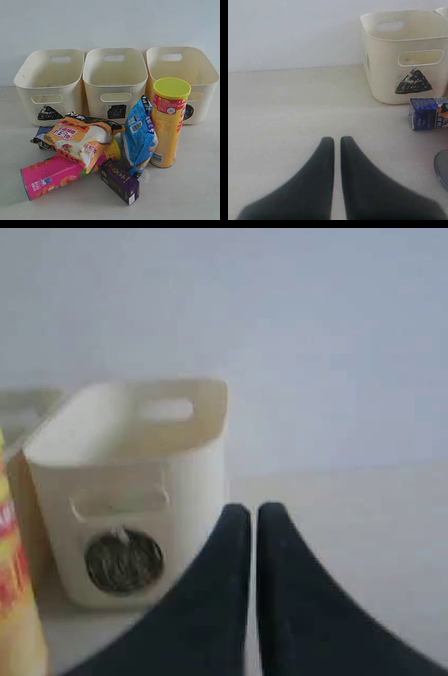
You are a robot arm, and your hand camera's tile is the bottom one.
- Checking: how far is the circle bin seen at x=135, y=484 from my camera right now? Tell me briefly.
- Approximately 17.0 in.
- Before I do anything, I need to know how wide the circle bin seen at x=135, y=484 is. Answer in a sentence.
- That'd be about 6.5 in.
